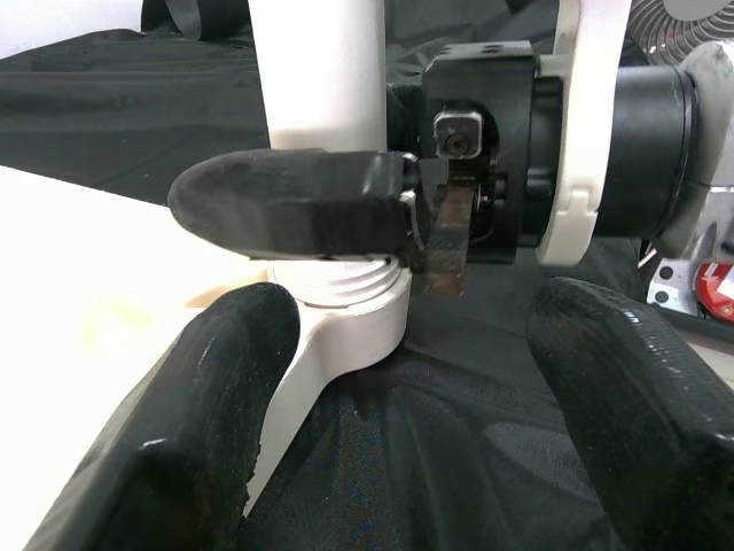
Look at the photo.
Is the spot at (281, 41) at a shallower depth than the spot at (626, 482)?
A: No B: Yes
A
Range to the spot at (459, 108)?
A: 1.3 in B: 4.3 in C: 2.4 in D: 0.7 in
B
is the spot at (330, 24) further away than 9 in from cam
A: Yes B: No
B
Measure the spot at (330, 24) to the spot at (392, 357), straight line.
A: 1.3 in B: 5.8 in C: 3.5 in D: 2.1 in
B
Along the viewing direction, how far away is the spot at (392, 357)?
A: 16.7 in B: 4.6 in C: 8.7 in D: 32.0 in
C
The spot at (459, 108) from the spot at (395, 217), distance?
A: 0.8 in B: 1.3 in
B
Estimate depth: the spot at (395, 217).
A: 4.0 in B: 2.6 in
A
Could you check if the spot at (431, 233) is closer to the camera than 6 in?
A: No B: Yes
B
